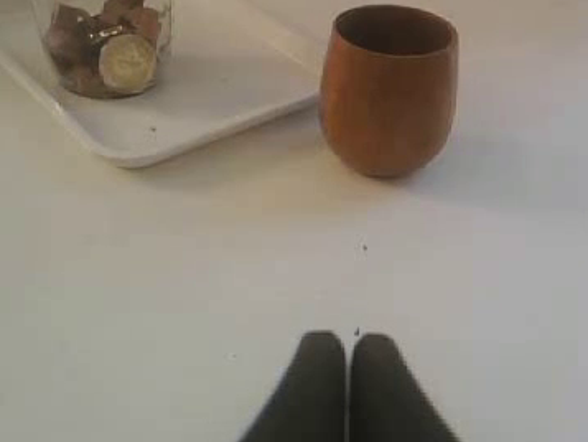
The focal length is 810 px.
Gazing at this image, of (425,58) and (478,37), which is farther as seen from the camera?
(478,37)

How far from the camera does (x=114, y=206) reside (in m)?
0.415

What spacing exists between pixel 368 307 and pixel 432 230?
0.224ft

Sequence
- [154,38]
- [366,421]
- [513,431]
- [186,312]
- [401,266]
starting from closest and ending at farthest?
[366,421]
[513,431]
[186,312]
[401,266]
[154,38]

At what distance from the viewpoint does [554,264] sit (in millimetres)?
389

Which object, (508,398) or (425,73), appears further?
(425,73)

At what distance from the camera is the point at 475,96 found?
526 mm

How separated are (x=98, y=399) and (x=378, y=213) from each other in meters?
0.171

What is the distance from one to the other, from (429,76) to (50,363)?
21.7cm

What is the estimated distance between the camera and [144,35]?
476 millimetres

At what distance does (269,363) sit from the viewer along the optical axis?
0.333 meters

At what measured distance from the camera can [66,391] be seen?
31.9 cm

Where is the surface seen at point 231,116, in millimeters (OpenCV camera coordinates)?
(-38, -63, 489)

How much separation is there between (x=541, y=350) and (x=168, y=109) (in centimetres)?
26.5

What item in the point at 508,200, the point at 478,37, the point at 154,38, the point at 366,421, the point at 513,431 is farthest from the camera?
the point at 478,37

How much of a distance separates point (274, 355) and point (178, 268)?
7.0cm

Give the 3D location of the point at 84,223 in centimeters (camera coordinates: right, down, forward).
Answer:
(-10.2, 0.1, 40.4)

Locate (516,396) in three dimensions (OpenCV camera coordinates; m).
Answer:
(0.089, 0.070, 0.322)

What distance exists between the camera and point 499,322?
0.356m

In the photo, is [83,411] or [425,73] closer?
[83,411]

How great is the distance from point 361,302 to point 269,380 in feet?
0.199

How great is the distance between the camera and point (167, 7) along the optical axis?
486 millimetres

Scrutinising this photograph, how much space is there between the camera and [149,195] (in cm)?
42.4
